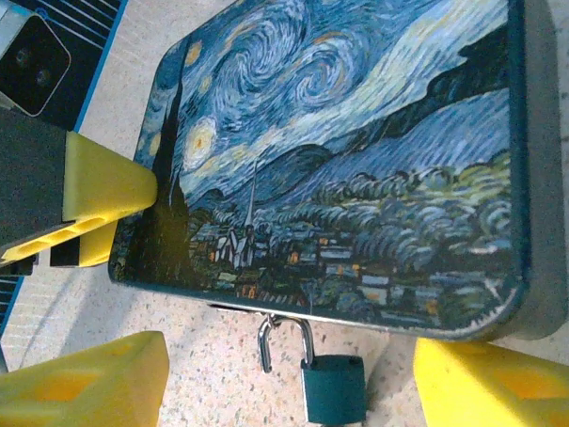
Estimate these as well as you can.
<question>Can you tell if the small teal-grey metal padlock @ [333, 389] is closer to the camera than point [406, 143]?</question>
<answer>no</answer>
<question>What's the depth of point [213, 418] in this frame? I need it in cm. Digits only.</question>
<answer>20.6</answer>
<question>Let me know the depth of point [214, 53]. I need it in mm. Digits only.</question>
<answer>160</answer>
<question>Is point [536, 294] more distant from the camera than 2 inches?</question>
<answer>yes</answer>
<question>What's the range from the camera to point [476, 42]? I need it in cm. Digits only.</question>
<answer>7.9</answer>
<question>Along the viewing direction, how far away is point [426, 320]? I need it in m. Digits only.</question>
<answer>0.071</answer>
